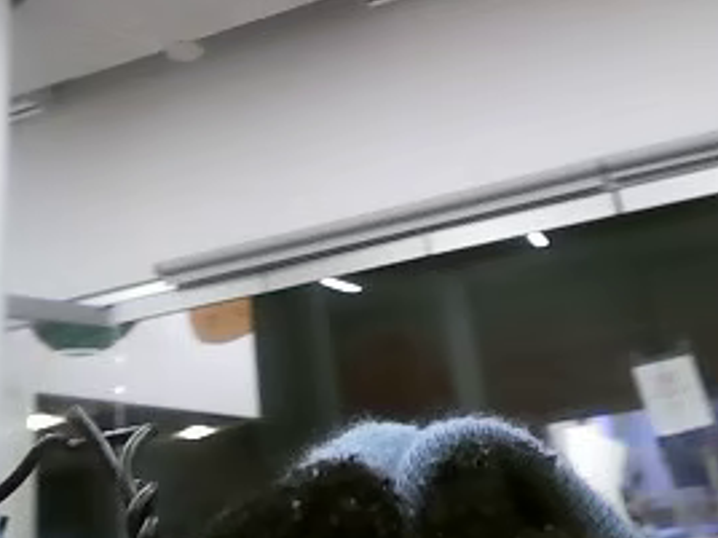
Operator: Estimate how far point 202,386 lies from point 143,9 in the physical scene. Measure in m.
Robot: approximately 1.30m
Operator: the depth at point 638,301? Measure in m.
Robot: approximately 2.96m
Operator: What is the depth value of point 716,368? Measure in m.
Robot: approximately 2.91m
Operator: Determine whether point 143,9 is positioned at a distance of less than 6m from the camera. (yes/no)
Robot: yes
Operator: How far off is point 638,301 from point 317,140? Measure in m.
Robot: approximately 1.15m
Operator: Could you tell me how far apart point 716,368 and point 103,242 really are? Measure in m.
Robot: approximately 2.03m
